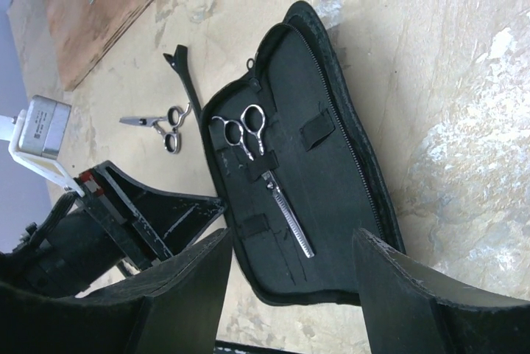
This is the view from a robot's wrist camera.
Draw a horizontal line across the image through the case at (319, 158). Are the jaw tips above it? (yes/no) No.
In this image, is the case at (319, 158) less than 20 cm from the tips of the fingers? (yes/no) yes
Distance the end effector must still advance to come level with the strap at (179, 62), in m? Still 0.250 m.
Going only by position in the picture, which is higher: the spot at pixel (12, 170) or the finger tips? In the picture, the spot at pixel (12, 170) appears higher than the finger tips.
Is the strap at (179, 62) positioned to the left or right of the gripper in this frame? Left, no doubt.
